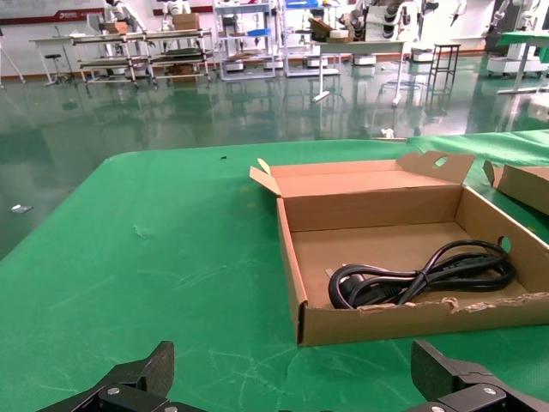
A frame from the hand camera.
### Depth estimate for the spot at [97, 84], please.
16.0ft

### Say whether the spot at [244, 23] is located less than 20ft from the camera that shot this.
yes

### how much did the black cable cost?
i can't tell what the cable cost from a photo.

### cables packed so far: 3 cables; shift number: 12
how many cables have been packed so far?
3 cables have been packed so far.

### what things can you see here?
cardboard boxes, black cable, green-covered table, gripper fingers, stools, shelves, workbenches

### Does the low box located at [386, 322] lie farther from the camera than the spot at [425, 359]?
yes

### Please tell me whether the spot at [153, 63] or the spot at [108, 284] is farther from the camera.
the spot at [153, 63]

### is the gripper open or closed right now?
it's open

